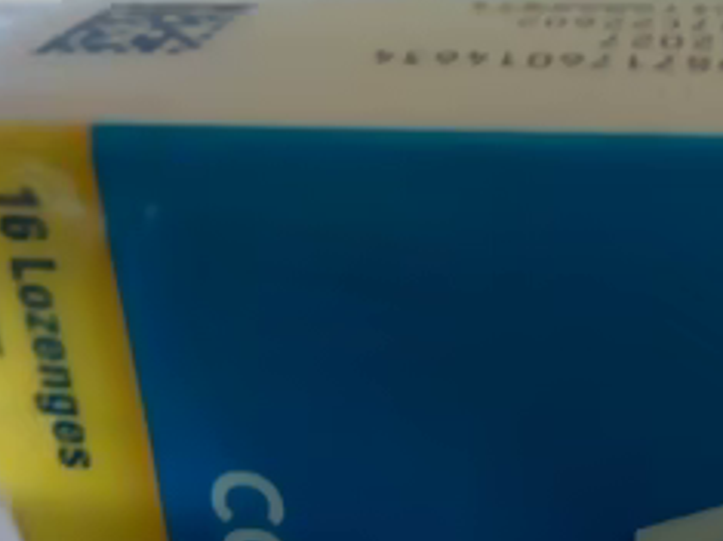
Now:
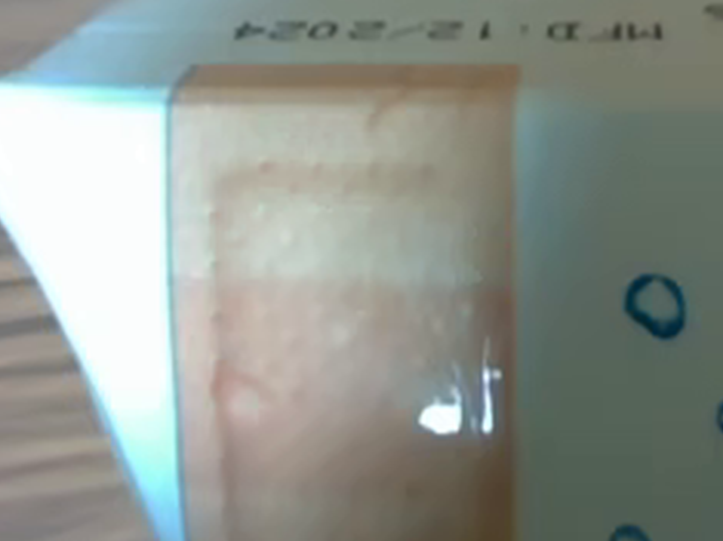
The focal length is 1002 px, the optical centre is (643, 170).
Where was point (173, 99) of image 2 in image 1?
moved
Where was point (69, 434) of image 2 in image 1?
out of view
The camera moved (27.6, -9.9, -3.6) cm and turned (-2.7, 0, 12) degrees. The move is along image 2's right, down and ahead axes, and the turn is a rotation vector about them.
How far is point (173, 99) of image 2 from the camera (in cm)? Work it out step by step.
In image 1: it moved, so can't triangulate
Depth by eye ≈ 5.4 cm
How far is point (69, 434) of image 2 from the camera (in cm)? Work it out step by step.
In image 1: out of view, so can't triangulate
Depth by eye ≈ 19.4 cm
